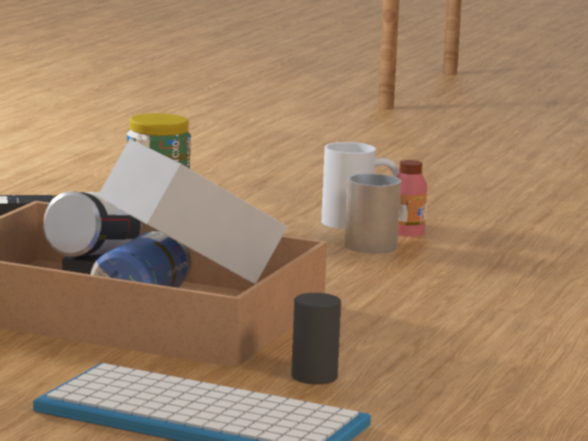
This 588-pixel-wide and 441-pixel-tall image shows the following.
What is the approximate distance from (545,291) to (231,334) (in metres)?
0.49

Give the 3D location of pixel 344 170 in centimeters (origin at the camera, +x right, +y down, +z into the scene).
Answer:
(6.6, -6.6, 268.7)

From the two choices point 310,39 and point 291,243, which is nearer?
point 291,243

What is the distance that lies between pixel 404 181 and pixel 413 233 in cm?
7.1

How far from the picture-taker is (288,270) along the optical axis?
7.371 ft

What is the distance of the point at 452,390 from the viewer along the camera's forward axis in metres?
2.09

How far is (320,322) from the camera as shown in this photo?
2.08 meters

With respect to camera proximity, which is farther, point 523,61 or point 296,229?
point 523,61

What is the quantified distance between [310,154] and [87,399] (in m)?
1.21

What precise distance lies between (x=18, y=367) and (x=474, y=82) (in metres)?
1.83

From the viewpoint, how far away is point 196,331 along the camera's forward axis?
214.4cm

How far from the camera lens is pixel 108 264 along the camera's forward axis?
226.8 centimetres

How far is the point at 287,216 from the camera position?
276.0cm

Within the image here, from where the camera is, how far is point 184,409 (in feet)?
6.42

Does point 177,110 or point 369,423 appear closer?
point 369,423

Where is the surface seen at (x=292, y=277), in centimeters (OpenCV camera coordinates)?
(-0.2, 6.4, 226.1)

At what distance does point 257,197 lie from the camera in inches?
112.36

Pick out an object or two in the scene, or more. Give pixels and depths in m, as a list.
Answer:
- keyboard [193,409]: 1.961 m
- cylinder [316,338]: 2.080 m
